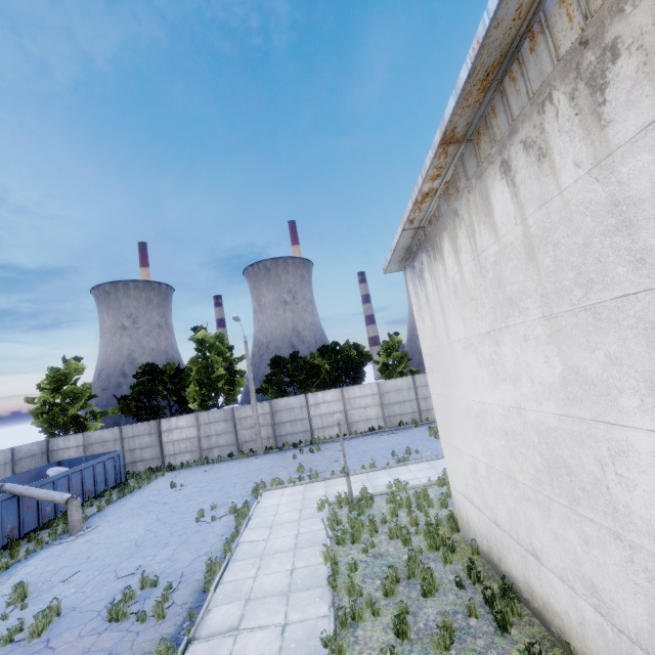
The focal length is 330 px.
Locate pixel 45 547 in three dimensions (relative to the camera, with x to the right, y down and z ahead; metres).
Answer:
(-11.68, 9.09, 13.56)

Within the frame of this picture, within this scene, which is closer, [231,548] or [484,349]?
[484,349]

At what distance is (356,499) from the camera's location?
12.9 metres

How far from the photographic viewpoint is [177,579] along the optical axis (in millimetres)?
9281

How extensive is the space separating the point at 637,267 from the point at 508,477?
4593mm

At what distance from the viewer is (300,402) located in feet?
85.4

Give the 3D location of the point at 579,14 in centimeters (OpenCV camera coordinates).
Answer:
(256, -317, 332)

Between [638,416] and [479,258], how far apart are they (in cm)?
337

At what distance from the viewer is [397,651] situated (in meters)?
5.63

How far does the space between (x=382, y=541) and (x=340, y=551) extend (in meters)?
1.25

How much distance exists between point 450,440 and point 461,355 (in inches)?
113

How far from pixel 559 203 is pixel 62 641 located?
13096mm

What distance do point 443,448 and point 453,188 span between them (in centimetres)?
705

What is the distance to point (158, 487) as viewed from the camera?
20.0m

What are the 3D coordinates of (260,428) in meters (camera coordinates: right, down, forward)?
(-5.24, 7.87, 25.58)

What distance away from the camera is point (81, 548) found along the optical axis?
12820mm

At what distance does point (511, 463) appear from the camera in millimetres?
6012

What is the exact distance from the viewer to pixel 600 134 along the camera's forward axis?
3314 mm

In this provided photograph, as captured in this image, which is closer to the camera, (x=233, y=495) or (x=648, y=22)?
(x=648, y=22)

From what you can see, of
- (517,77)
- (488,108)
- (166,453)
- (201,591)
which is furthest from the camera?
(166,453)

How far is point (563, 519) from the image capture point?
4.83 meters

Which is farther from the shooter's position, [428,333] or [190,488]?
[190,488]

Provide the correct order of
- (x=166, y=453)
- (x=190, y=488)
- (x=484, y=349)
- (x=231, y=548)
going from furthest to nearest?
(x=166, y=453)
(x=190, y=488)
(x=231, y=548)
(x=484, y=349)
